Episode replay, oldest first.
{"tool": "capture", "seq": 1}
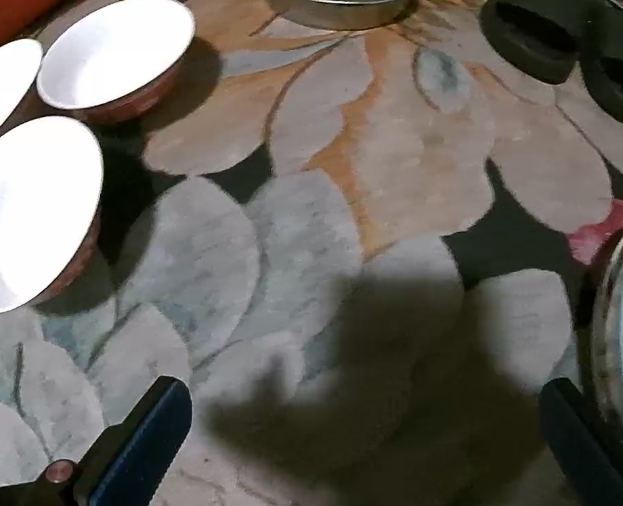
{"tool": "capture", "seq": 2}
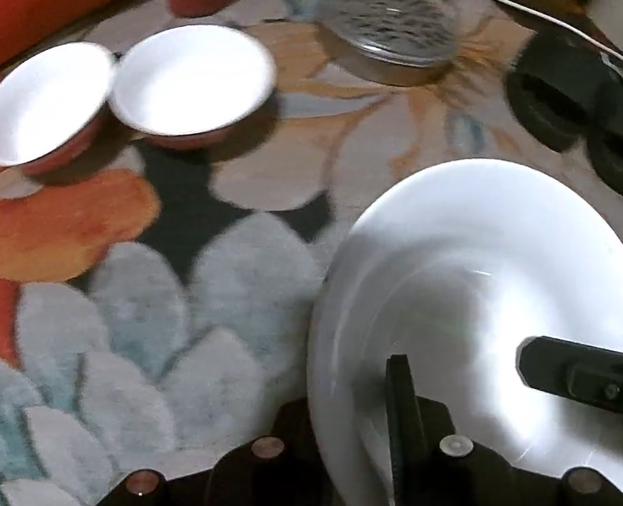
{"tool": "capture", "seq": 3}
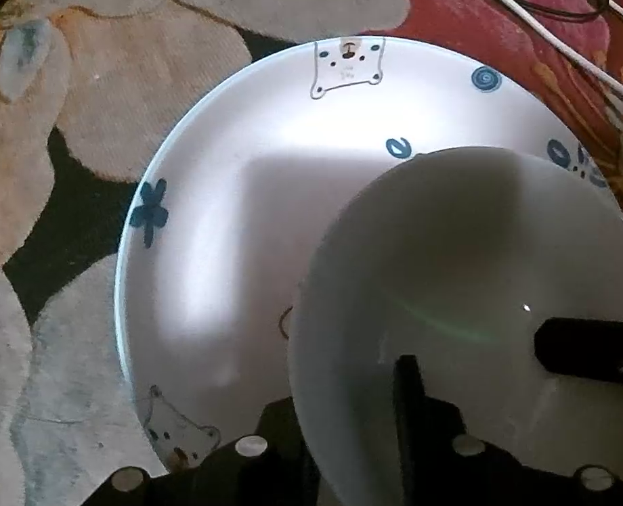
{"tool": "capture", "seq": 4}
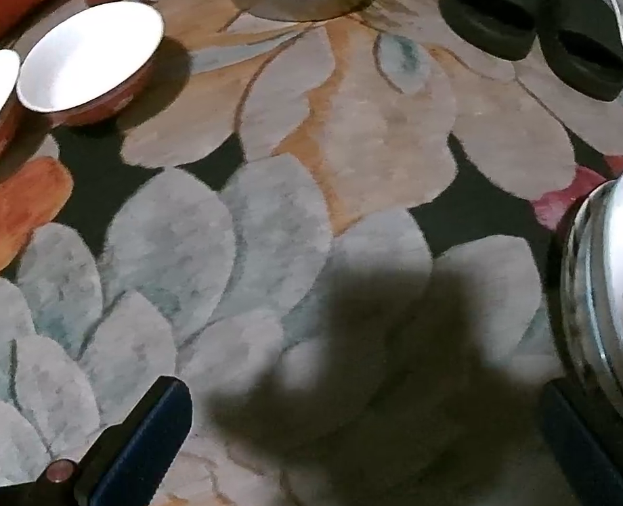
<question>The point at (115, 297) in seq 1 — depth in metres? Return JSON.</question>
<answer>{"result_m": 0.211}</answer>
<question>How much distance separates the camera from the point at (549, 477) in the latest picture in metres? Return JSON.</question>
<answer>{"result_m": 0.184}</answer>
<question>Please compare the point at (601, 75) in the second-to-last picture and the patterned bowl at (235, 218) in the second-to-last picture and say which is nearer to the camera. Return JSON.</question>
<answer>{"result": "patterned bowl at (235, 218) in the second-to-last picture"}</answer>
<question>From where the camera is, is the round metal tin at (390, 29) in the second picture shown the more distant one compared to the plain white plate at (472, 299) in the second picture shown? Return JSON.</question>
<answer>{"result": true}</answer>
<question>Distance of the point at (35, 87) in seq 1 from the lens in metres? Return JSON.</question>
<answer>{"result_m": 0.213}</answer>
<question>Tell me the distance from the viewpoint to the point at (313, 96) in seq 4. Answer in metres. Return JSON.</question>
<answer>{"result_m": 0.277}</answer>
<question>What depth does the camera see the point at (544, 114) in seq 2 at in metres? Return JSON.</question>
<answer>{"result_m": 0.362}</answer>
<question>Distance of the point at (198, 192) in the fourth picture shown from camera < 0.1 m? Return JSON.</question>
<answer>{"result": false}</answer>
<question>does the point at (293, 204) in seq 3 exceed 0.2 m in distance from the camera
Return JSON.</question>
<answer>{"result": false}</answer>
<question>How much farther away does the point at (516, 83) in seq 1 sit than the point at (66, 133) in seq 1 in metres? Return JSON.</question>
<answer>{"result_m": 0.095}</answer>
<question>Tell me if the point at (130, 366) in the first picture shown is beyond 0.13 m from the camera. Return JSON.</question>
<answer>{"result": true}</answer>
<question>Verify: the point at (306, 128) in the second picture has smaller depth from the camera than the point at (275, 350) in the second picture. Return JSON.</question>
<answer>{"result": false}</answer>
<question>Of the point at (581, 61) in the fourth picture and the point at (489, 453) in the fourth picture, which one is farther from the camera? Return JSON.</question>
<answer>{"result": "point at (581, 61) in the fourth picture"}</answer>
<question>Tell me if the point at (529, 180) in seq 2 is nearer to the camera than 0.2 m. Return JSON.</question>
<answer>{"result": true}</answer>
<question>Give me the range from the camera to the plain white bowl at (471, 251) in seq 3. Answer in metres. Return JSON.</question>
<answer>{"result_m": 0.122}</answer>
